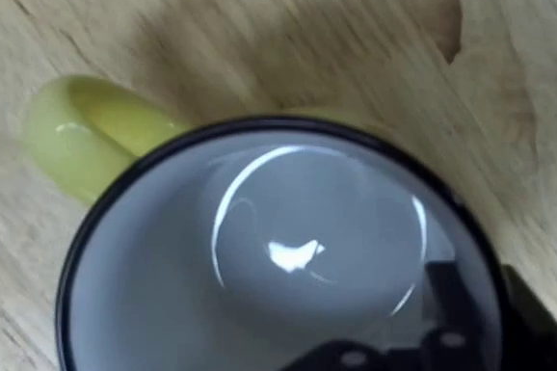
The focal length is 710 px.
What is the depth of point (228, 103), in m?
0.219
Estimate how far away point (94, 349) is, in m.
0.171
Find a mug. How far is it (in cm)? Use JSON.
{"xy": [267, 228], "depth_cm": 20.7}
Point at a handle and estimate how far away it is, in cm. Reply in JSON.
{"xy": [96, 125], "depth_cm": 18.5}
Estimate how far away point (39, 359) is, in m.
0.243
